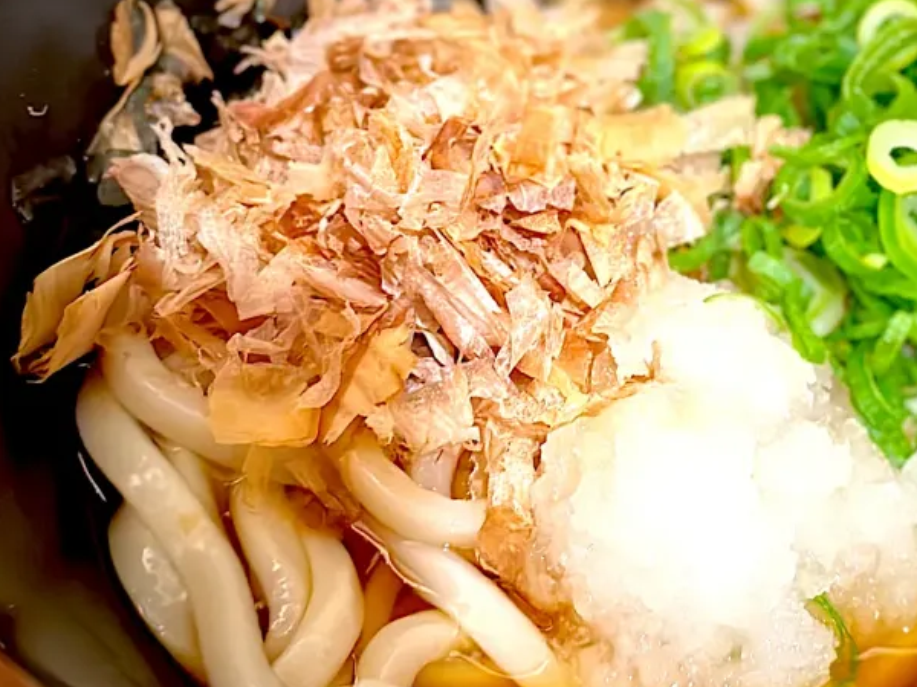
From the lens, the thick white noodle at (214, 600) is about 23.0 cm away.
